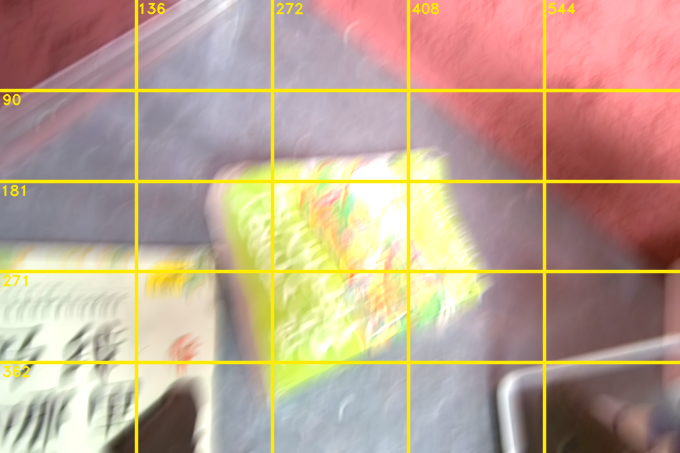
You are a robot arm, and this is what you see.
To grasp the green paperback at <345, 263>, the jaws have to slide left.
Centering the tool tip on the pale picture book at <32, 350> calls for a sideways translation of 16 cm to the left.
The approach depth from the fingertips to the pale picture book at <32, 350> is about 5 cm.
